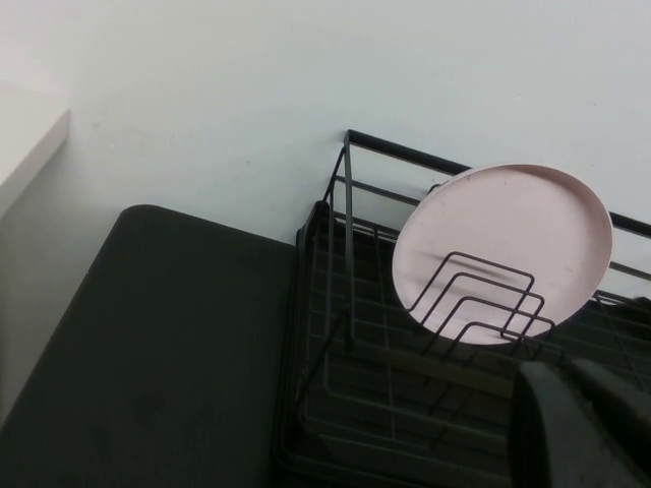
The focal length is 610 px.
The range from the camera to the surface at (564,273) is 602 millimetres.
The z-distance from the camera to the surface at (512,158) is 704 millimetres.
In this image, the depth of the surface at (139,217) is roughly 683 millimetres.
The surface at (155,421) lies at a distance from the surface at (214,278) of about 193 millimetres.
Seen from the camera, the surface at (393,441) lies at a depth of 497 millimetres.
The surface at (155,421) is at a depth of 474 millimetres.
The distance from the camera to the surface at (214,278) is 636 millimetres.
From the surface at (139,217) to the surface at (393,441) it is 372 millimetres.
